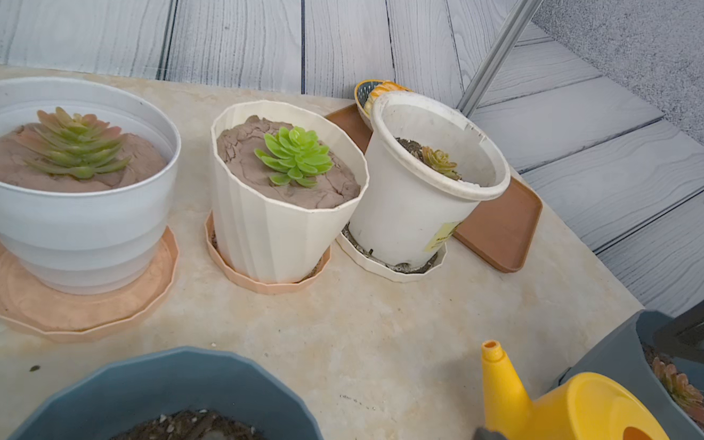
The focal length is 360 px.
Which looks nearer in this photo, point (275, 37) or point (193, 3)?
point (193, 3)

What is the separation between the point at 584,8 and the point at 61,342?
3.011 feet

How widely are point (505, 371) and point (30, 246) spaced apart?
1.126ft

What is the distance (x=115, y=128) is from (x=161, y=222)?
73mm

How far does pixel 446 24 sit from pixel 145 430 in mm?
772

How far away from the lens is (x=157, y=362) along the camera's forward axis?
16.6 centimetres

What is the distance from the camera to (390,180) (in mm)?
365

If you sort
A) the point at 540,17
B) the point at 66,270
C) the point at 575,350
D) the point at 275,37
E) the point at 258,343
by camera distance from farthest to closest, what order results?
the point at 540,17
the point at 275,37
the point at 575,350
the point at 258,343
the point at 66,270

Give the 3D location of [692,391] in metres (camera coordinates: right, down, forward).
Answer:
(0.324, 0.154, 0.342)

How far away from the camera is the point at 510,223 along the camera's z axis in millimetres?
617

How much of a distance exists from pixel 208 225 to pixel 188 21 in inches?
12.31

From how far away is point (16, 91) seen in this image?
0.247 meters

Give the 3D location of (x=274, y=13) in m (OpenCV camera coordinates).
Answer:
(-0.119, -0.291, 0.557)

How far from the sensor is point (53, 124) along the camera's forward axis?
0.237 meters

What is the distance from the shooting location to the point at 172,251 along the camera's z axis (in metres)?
0.326

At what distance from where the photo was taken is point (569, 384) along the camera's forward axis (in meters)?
0.263

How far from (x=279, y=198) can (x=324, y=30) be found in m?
0.432

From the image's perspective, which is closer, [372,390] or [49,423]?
[49,423]

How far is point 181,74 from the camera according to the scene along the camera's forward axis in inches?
21.37

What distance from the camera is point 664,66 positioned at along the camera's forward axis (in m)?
0.623

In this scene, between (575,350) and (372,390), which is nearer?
(372,390)

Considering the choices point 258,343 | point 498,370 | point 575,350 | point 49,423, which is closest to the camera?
point 49,423

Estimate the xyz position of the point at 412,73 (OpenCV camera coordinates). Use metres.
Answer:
(0.126, -0.283, 0.765)
